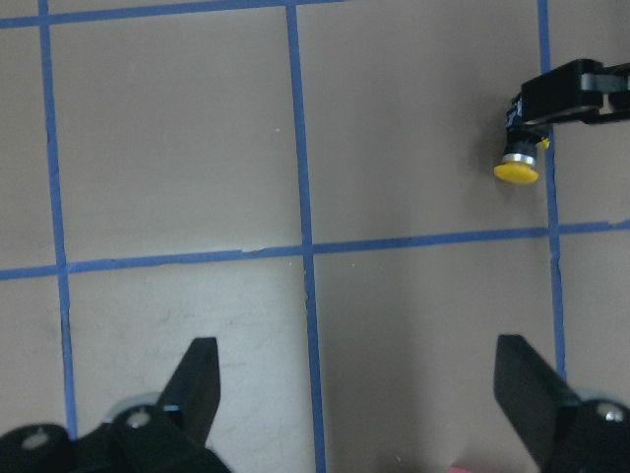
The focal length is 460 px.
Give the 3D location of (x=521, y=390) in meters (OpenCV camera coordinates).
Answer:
(0.054, 0.042, 0.124)

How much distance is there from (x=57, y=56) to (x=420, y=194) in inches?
14.93

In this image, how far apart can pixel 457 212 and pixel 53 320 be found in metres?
0.41

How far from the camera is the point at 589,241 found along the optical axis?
450 millimetres

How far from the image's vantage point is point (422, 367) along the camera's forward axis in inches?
17.82

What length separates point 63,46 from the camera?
1.467 ft

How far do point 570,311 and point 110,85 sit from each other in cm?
50.1

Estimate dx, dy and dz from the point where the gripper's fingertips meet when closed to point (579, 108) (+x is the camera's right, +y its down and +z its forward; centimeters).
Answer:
(18.2, -13.4, 18.8)

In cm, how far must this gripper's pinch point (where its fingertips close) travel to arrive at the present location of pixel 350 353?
30.4

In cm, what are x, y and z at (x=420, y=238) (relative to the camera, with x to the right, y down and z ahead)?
(9.5, 0.4, 45.1)

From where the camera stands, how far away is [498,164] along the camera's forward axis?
1.414ft

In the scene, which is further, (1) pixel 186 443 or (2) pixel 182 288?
(2) pixel 182 288

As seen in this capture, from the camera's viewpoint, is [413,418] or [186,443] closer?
[186,443]

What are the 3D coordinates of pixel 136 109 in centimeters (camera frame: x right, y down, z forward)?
(-18.2, -12.1, 44.9)

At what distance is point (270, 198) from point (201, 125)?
9.8cm

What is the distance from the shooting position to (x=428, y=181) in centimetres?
45.0

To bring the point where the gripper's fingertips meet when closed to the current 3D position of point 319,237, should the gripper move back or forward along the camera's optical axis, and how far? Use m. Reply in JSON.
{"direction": "forward", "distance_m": 0.292}

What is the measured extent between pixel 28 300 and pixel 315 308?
0.930 ft

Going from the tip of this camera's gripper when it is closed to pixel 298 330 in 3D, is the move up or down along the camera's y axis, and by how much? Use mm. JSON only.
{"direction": "down", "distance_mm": 56}

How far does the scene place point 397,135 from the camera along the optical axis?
449mm

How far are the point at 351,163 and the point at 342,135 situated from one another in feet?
0.09

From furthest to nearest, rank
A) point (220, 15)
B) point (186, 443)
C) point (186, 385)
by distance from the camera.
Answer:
1. point (220, 15)
2. point (186, 385)
3. point (186, 443)

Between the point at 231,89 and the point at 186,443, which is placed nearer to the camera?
the point at 186,443

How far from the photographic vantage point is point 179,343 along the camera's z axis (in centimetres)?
45.3

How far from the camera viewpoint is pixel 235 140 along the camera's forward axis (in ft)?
1.47

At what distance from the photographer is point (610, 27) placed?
44.7 centimetres

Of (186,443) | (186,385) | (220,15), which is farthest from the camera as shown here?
(220,15)
